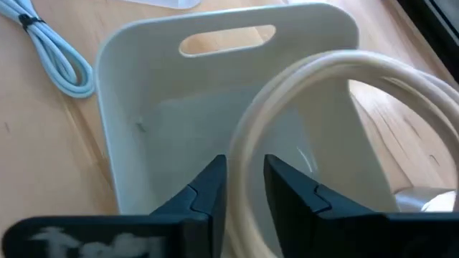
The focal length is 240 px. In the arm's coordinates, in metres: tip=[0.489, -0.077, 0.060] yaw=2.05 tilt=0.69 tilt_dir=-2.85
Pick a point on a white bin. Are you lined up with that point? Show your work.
White bin: pixel (165, 93)
Spot straight below the gripper: (250, 168)
Offset right in the picture ≈ -0.046 m
Offset up in the picture ≈ 0.052 m
Picture right, in the arm's axes = (cos(yaw), sin(yaw)) = (cos(2.05), sin(2.05)) = (-0.461, 0.887)
Picture up, in the arm's axes = (-sin(yaw), cos(yaw)) = (-0.887, -0.461)
Move = offset right * picture right + offset up * picture up = -0.046 * (-0.461, 0.887) + 0.052 * (-0.887, -0.461) = (-0.025, -0.065) m
Goal = tip + move = (0.489, -0.077) + (-0.025, -0.065) = (0.464, -0.142) m
Distance to move = sqrt((-0.025)^2 + (-0.065)^2) = 0.070 m
Lined up (within 0.02 m)? 0.070 >= 0.02, so no
